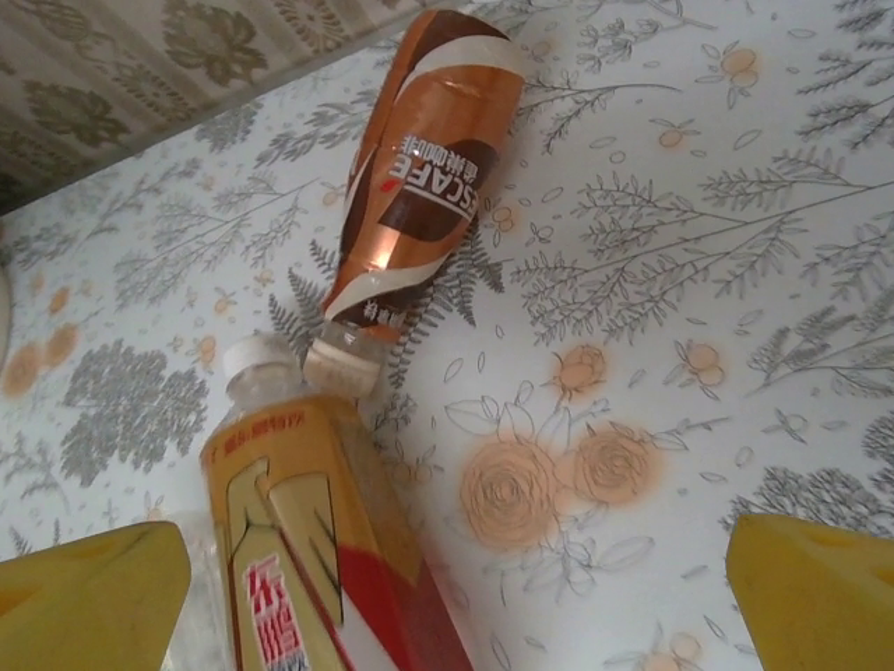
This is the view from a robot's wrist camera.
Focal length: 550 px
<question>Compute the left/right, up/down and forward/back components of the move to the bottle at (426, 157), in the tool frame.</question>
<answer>Left: 1.0 centimetres, up: 4.4 centimetres, forward: 15.6 centimetres.</answer>
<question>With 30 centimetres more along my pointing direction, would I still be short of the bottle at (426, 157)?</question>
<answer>No.</answer>
